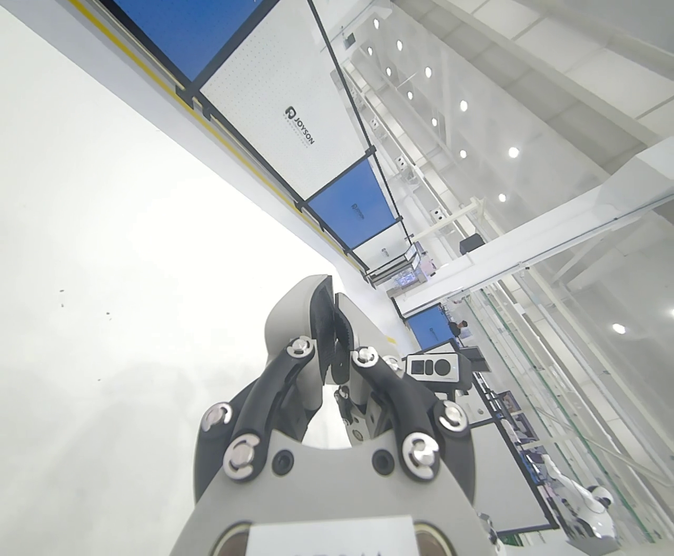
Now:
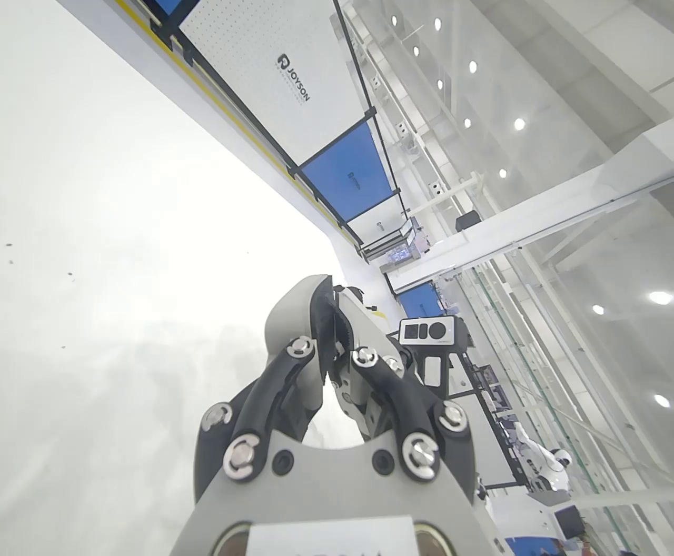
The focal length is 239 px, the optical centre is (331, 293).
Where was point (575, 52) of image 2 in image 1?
[562, 83]
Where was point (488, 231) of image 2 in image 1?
[493, 253]
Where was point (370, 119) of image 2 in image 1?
[371, 156]
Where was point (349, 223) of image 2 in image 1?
[355, 250]
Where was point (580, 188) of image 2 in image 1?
[580, 208]
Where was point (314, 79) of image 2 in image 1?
[318, 125]
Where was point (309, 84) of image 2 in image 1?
[313, 130]
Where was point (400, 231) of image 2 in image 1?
[405, 256]
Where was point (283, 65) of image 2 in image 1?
[290, 115]
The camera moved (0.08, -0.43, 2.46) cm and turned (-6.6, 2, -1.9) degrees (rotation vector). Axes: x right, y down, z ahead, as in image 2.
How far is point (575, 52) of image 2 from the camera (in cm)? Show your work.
Same point in image 1: (562, 83)
Lens distortion: too large to triangulate
Depth by eye ≈ 218.4 cm
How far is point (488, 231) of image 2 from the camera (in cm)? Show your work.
Same point in image 1: (493, 253)
Lens distortion: small
Without the rotation = (493, 253) rotated by (6.6, -2, 1.9) degrees = (487, 231)
Disparity in x = 487 - 488 = -1 px, too small to triangulate
Depth by eye ≈ 299.6 cm
